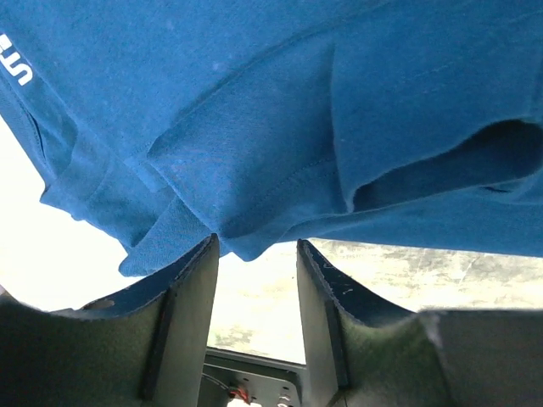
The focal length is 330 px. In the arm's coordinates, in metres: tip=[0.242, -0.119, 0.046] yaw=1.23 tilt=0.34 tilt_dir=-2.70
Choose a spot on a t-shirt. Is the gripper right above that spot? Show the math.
T-shirt: pixel (255, 123)
Where the gripper would land: (262, 232)
Offset right in the picture ≈ -0.004 m
Offset up in the picture ≈ 0.051 m
Picture right, in the arm's axes = (cos(yaw), sin(yaw)) = (cos(1.23), sin(1.23)) = (0.334, 0.942)
Picture up, in the arm's axes = (-sin(yaw), cos(yaw)) = (-0.942, 0.334)
Move = offset right × picture right + offset up × picture up = -0.004 × (0.334, 0.942) + 0.051 × (-0.942, 0.334) = (-0.049, 0.013) m
New position = tip + move = (0.242, -0.119) + (-0.049, 0.013) = (0.193, -0.106) m
Distance to move = √((-0.049)² + 0.013²) = 0.051 m
Lined up (within 0.02 m)? 0.051 ≥ 0.02, so no
